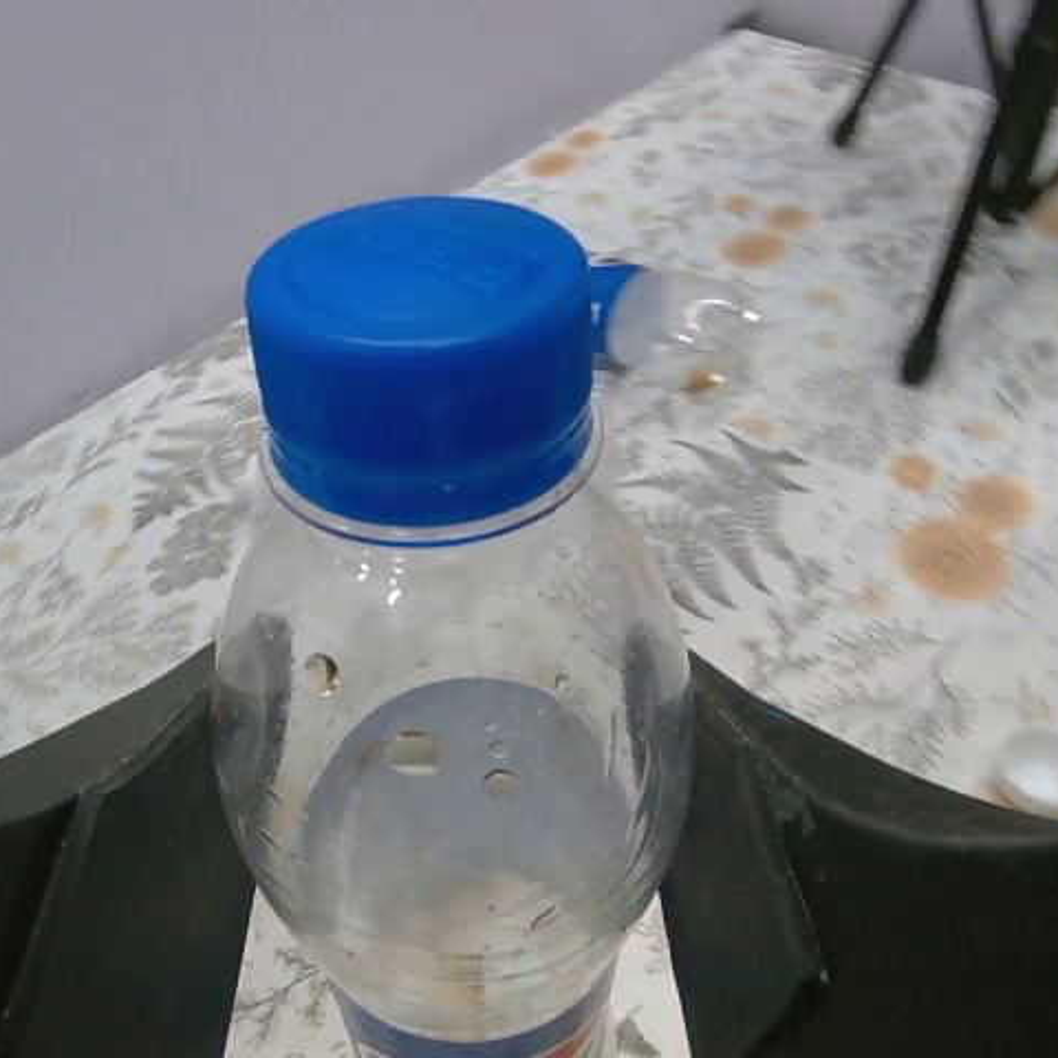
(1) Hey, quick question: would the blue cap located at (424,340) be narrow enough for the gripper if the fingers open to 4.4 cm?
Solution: yes
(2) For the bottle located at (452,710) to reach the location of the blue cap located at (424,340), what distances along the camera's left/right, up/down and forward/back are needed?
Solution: 0.2 cm to the left, then 3.1 cm up, then 2.0 cm back
